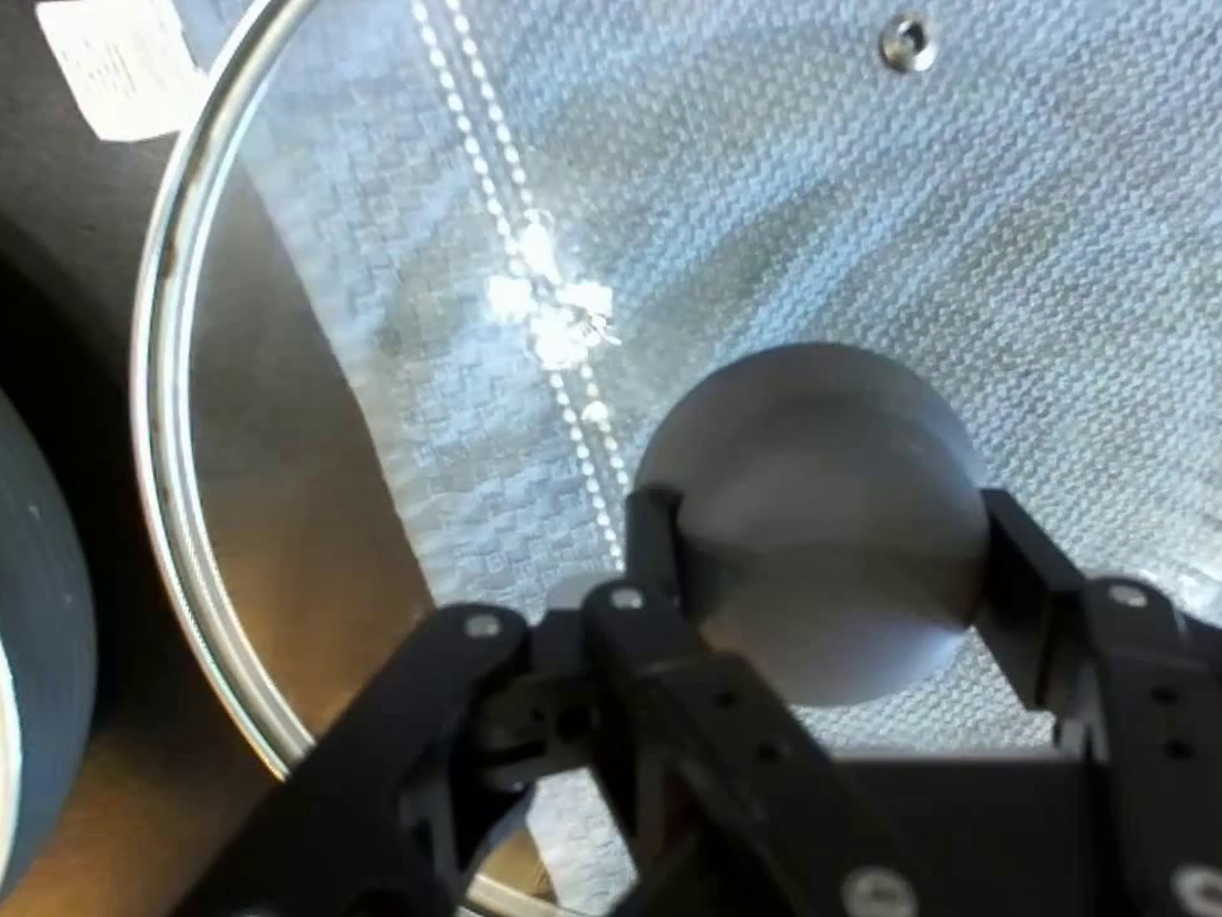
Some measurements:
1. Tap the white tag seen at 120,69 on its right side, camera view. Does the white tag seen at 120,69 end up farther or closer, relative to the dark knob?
Farther.
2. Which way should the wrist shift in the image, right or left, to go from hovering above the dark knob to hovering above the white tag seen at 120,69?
Left.
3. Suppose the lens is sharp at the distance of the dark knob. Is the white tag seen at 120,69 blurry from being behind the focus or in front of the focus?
Behind the focus.
